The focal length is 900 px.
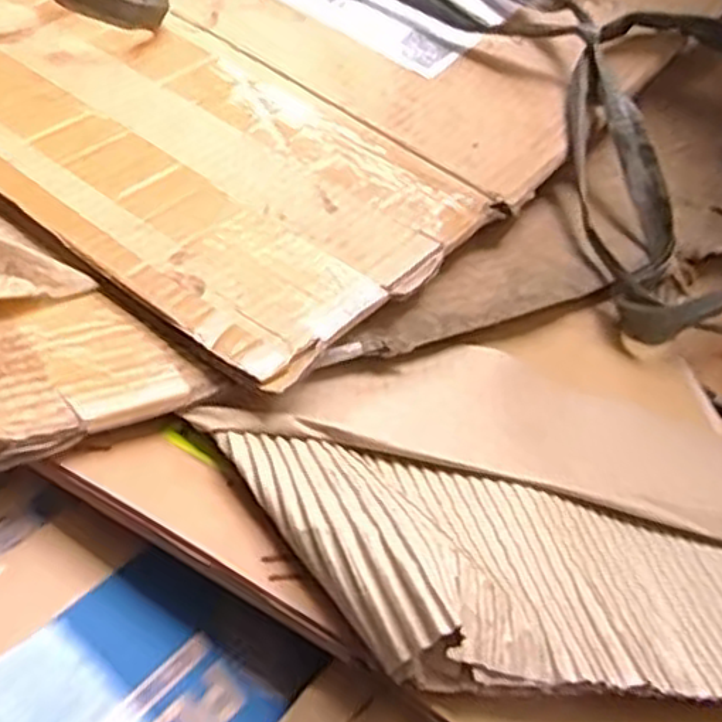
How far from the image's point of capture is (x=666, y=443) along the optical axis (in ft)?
1.425

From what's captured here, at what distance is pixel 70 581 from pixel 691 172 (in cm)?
44.1

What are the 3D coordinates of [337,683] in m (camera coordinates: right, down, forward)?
(-0.009, 0.109, 0.314)

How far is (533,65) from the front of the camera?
0.551 m

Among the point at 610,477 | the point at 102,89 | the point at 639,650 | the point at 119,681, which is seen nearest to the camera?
the point at 119,681

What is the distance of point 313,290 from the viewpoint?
38.5cm

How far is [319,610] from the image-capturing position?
0.999 ft

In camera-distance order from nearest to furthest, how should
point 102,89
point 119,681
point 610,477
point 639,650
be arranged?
1. point 119,681
2. point 639,650
3. point 610,477
4. point 102,89

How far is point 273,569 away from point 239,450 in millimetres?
47

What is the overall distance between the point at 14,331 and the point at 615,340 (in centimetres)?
29.9

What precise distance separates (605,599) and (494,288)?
16.3 centimetres

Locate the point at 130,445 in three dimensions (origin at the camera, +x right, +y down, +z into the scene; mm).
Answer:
(-87, 32, 332)

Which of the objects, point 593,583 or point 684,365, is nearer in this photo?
point 593,583

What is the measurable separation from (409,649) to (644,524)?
0.152 meters

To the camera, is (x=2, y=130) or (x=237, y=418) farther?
(x=2, y=130)

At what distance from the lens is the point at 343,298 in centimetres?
38.5

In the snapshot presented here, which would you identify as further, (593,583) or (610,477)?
(610,477)

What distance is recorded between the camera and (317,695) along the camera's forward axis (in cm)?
30.6

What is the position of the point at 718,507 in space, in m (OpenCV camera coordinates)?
(0.147, 0.060, 0.410)

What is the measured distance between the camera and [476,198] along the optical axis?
0.463m

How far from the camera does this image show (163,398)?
337mm

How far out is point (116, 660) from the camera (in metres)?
0.300

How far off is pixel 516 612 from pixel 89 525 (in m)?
0.153
